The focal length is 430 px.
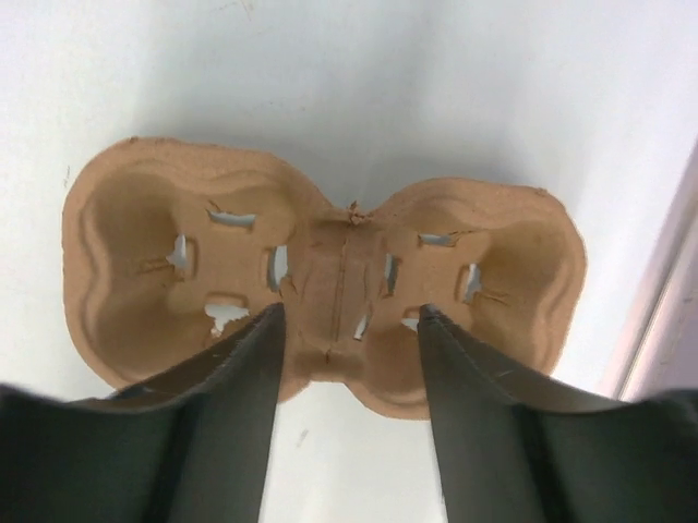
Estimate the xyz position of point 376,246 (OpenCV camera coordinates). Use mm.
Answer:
(9, -7, 167)

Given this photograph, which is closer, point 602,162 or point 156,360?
point 156,360

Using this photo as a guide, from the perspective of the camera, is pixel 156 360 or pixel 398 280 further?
pixel 398 280

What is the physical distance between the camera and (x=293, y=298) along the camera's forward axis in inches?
6.76

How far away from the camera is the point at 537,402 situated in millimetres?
67

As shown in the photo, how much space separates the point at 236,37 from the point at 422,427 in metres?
0.221

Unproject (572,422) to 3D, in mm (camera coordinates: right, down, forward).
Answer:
(22, 16, 43)

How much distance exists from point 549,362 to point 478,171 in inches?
3.80

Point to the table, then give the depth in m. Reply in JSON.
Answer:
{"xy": [491, 98], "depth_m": 0.201}

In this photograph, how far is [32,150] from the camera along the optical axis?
187mm

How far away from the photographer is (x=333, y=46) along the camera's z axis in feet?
0.619

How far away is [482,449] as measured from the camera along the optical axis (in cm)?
7.3

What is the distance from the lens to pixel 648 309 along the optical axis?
244 millimetres

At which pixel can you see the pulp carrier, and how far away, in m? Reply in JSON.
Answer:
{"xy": [153, 262], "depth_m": 0.188}

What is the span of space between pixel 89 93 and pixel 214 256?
0.088 m

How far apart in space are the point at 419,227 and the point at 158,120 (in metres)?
0.127

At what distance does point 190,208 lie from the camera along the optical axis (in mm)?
194

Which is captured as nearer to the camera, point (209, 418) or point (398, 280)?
point (209, 418)

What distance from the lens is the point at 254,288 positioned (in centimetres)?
20.8
